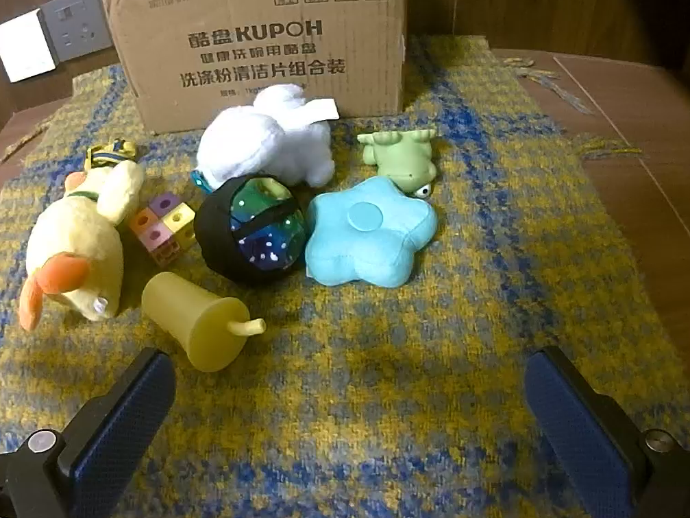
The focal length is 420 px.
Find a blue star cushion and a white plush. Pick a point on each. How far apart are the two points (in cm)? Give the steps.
Blue star cushion: at (371, 238), depth ≈ 23.4 cm
White plush: at (268, 142), depth ≈ 21.3 cm
Difference in the image plane ≈ 7.3 cm
Depth difference = 23.4 − 21.3 = 2.1 cm
Distance = √(difference in the image plane² + depth difference²) = √(7.3² + 2.1²) = 7.6 cm
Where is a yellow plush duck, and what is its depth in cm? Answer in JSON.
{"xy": [76, 245], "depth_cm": 19.8}
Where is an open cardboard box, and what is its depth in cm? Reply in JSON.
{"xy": [261, 32], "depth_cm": 28.6}
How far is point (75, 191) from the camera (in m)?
0.24
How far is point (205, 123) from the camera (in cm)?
34.8
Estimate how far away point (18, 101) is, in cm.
45.0
